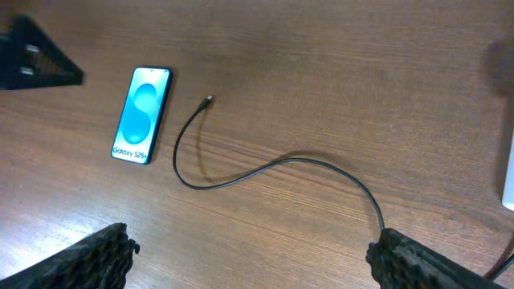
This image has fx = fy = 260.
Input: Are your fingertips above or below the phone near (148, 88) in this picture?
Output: below
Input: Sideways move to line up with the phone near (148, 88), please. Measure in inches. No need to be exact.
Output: left by 7 in
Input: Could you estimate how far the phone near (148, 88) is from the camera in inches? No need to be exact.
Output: 17 in
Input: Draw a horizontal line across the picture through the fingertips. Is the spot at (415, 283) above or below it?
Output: below
